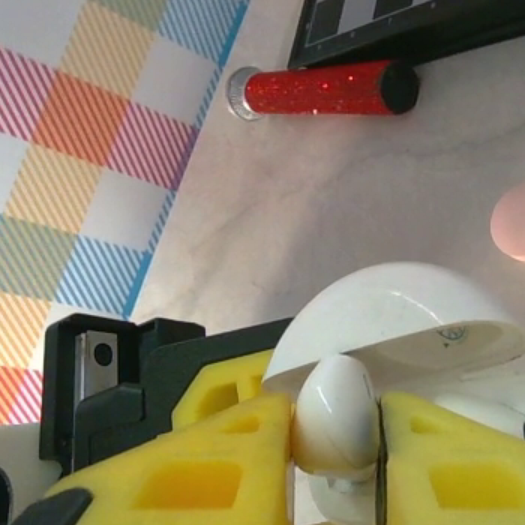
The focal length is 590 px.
(1) Tell me whether the red glittery tube has to head closer to the camera or farther from the camera to reach the white earbud.
(A) farther
(B) closer
Solution: (B)
(2) is the red glittery tube left of my fingertips?
(A) Yes
(B) No
Solution: (B)
(3) In this photo, which way must the white earbud travel vertically to reach the red glittery tube: up or down?
(A) down
(B) up
Solution: (B)
